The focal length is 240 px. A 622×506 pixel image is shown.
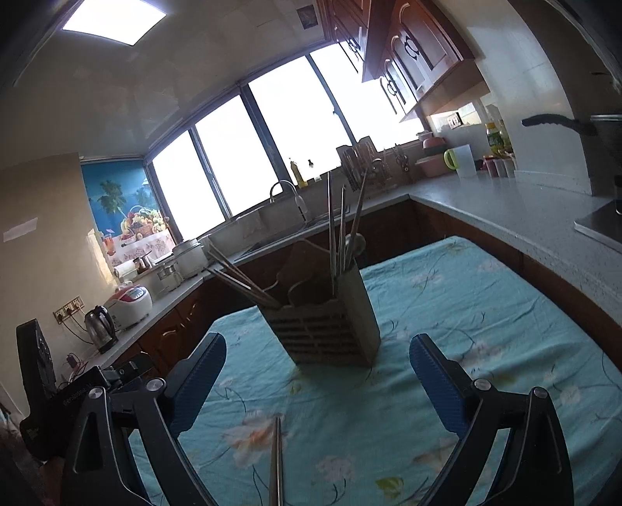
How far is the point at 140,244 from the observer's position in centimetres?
174.6

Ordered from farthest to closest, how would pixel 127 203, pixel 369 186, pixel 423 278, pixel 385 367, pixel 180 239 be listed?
pixel 180 239 > pixel 127 203 > pixel 369 186 > pixel 423 278 > pixel 385 367

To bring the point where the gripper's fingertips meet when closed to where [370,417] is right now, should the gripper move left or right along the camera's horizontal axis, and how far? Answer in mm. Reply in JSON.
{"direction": "right", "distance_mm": 61}

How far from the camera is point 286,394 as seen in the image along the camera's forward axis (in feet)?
1.043

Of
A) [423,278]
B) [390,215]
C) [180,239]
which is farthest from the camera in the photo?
[180,239]

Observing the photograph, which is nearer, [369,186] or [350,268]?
[350,268]

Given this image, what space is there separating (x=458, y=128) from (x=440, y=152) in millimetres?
224

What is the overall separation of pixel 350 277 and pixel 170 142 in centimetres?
259.0

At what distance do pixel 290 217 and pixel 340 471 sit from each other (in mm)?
1781

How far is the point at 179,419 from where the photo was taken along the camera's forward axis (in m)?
0.061

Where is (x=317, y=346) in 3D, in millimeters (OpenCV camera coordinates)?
(2, 114, 334)

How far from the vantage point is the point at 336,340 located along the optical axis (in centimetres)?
31.1

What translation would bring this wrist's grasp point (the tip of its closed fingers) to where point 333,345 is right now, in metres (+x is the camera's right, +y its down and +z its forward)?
(0.023, 0.072, 0.190)

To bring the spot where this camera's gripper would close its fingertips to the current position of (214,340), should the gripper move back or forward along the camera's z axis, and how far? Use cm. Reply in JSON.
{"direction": "back", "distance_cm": 2.7}

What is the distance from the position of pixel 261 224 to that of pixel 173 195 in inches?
45.54

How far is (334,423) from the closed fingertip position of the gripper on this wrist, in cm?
18.6

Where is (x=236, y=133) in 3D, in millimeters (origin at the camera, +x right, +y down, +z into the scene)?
(-731, -1222, 1859)

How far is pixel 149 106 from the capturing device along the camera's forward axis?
4.137 ft

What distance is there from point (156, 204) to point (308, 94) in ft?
6.097

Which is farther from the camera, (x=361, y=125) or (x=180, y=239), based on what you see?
(x=180, y=239)

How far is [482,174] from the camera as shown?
0.880 m

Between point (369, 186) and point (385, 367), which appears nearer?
point (385, 367)

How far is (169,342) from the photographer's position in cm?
109.2

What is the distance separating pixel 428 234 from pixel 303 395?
0.995 meters

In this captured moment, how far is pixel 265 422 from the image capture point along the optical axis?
0.276m

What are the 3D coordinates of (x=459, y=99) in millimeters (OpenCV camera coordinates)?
(832, -971, 949)

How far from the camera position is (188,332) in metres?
1.257
